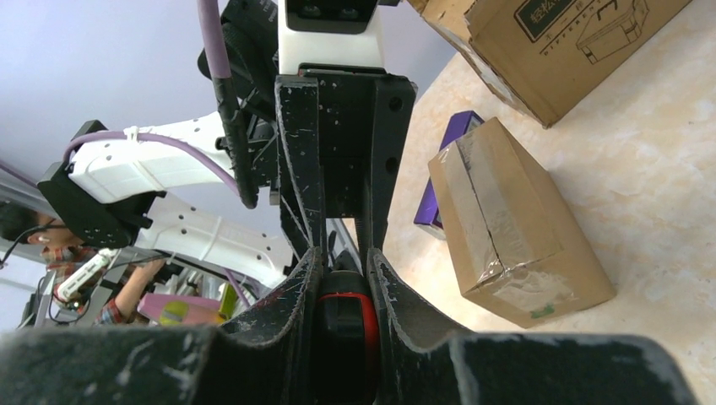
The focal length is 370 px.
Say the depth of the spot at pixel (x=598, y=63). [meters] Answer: 0.430 m
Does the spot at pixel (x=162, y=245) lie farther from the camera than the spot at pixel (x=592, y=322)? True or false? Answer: true
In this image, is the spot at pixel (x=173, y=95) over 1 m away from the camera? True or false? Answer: false
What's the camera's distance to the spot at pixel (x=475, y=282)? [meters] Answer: 0.313 m
